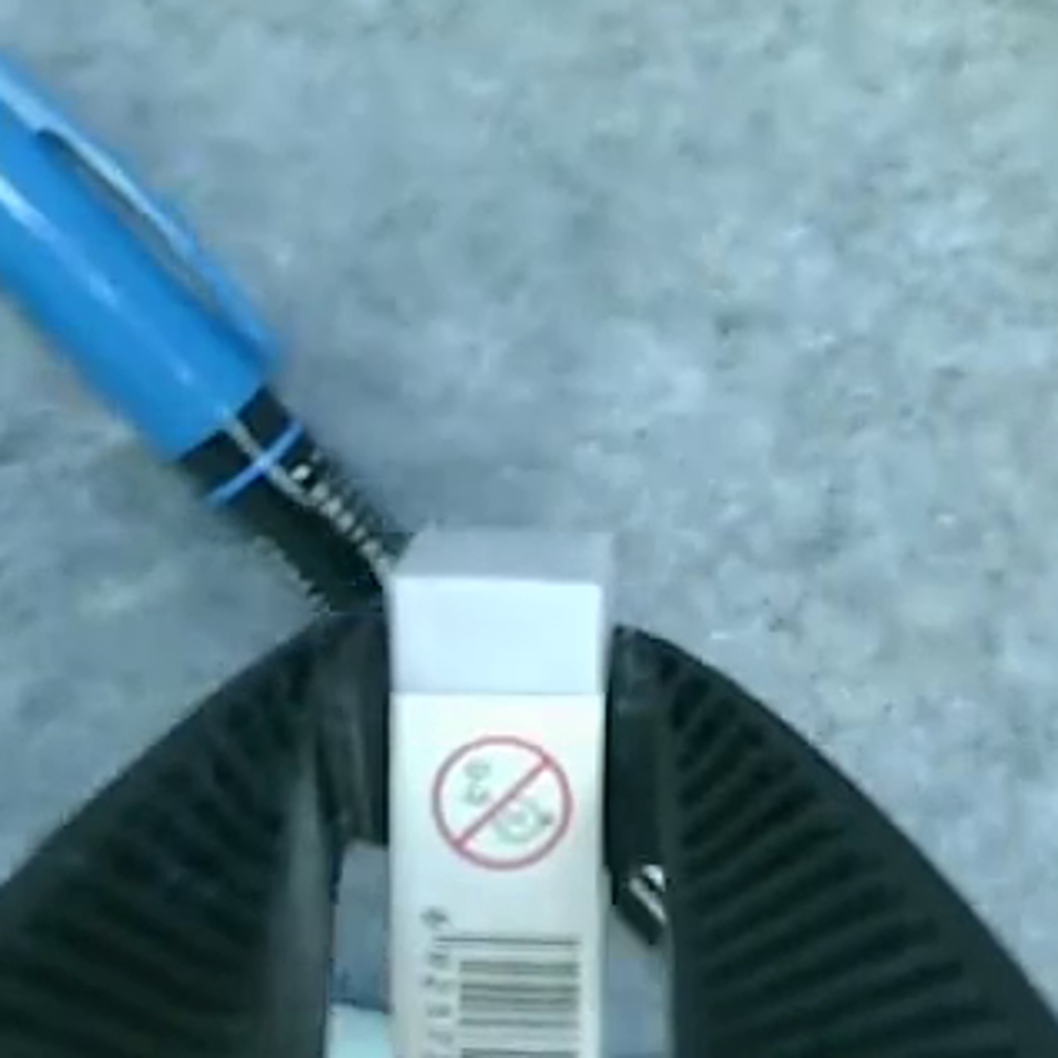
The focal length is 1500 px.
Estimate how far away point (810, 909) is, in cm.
9.3
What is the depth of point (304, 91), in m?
0.134
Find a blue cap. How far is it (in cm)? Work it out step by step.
Position in the image: (101, 264)
Opposite edges: (9, 292), (127, 180)
Apparent size = √((127 − 9)² + (292 − 180)²) = 163 px
Physical size ≈ 1.4 cm
Distance from the camera = focal length × physical size ÷ apparent size = 1500 × 1.4 ÷ 163 = 12.9 cm
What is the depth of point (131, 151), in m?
0.136
